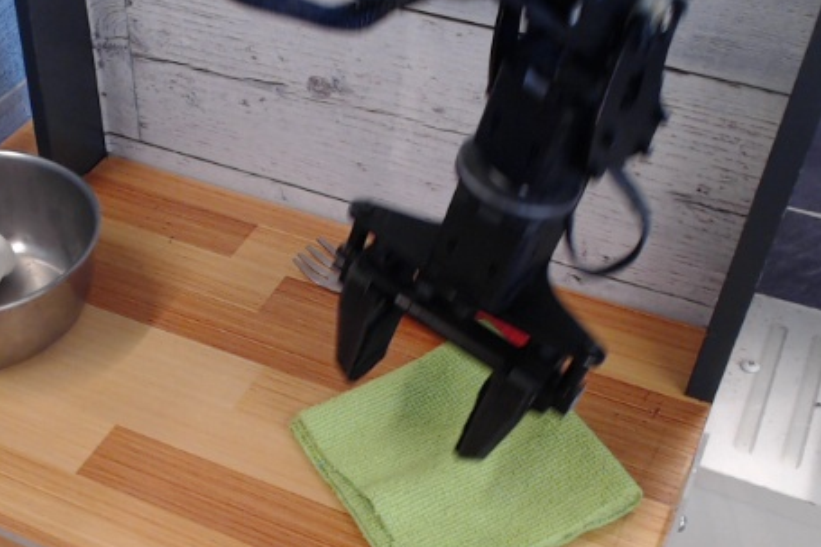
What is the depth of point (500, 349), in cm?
38.2
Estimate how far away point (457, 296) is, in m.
0.37
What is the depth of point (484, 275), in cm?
36.1
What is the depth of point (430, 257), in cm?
37.9
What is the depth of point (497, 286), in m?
0.36
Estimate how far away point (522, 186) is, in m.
0.33
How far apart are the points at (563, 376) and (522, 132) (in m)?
0.09
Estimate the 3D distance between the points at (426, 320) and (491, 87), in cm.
9.0
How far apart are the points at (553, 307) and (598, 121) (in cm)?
8.1
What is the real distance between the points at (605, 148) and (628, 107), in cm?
1.3
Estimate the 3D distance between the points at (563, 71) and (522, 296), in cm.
8.1
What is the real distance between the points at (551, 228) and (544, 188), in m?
0.03
